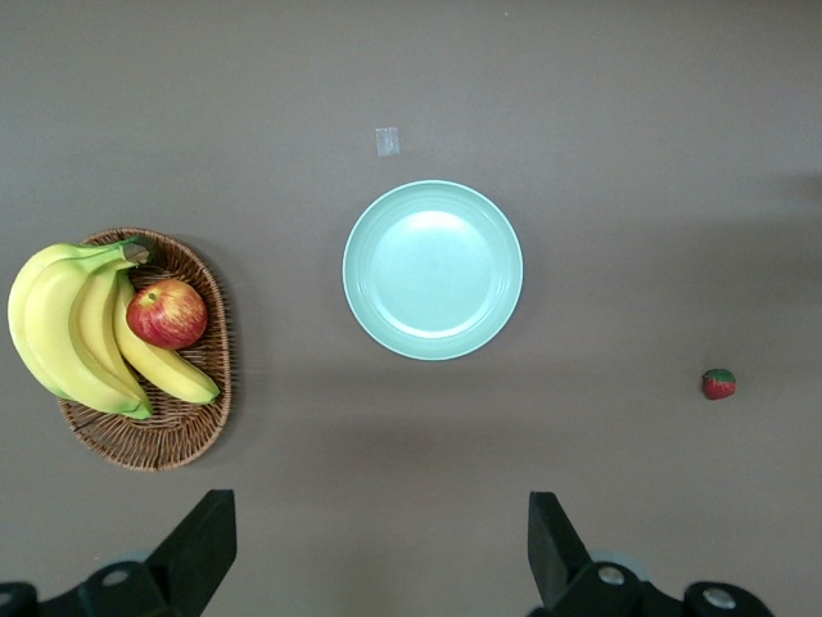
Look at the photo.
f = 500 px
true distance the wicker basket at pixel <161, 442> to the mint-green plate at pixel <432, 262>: 39 cm
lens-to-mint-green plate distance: 57 cm
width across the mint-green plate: 20 cm
